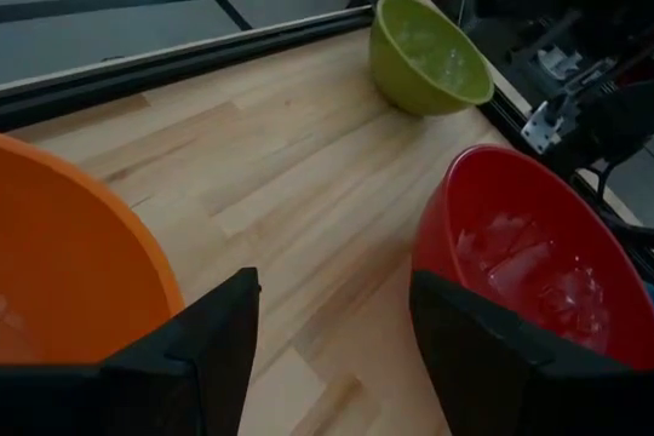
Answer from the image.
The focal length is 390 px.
(1) To move the round orange plastic bowl at (46, 286) to the centre of the picture, should it be slid right or left?
[A] right [B] left
Solution: A
(2) Which half of the photo should I crop off to keep the part of the round orange plastic bowl at (46, 286), right or left?
[A] left [B] right
Solution: B
